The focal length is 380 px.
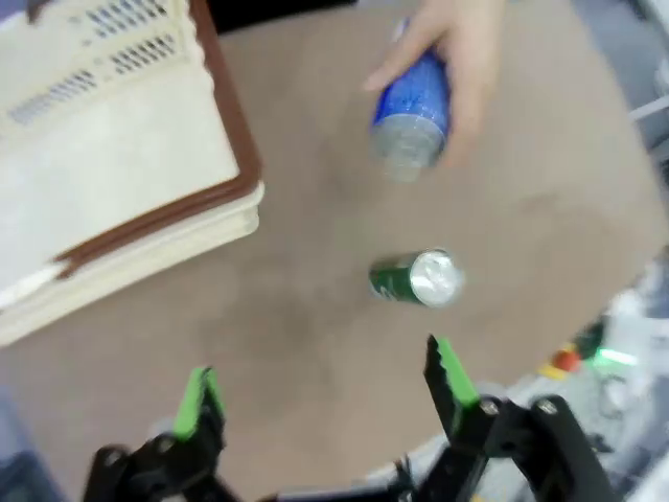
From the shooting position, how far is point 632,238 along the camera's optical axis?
1.851 feet

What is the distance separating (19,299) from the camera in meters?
0.196

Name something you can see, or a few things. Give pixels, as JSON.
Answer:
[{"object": "blue can", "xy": [410, 109]}]

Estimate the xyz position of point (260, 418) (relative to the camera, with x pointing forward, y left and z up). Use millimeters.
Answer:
(408, 89, -186)

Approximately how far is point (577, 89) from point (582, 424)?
0.702 metres

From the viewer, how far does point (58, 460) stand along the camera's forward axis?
34.5 cm

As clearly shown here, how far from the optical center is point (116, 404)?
373mm

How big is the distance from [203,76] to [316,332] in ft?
0.973

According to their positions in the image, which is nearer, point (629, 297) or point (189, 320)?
point (189, 320)

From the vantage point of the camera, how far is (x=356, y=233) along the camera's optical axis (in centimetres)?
44.9

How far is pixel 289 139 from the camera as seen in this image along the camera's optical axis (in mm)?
441

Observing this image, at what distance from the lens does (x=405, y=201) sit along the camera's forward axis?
46.6 centimetres

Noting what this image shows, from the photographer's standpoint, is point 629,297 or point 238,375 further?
point 629,297

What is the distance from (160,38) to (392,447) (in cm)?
56.5

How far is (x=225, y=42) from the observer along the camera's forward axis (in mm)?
434

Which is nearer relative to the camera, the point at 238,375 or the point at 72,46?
the point at 72,46

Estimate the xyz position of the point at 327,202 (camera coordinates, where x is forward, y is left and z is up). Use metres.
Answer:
(0.445, 0.011, 0.067)

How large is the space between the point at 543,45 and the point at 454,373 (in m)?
0.715
